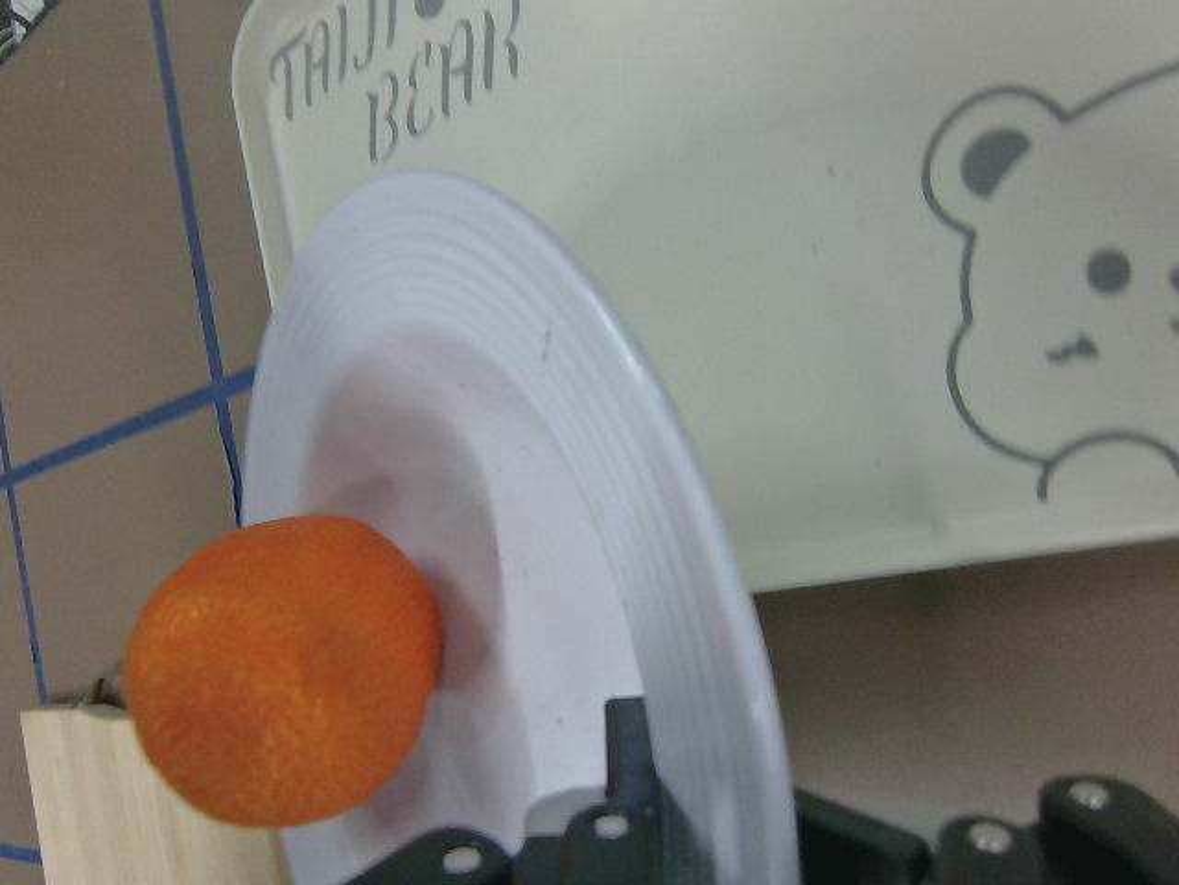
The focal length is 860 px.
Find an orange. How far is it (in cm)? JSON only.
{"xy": [280, 664], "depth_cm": 15.8}
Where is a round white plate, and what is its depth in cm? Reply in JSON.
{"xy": [455, 397], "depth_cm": 17.3}
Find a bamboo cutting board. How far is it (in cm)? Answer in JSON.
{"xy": [113, 825], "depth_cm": 46.8}
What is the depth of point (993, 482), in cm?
21.8
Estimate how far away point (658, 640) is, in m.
0.122
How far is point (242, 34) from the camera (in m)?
0.365
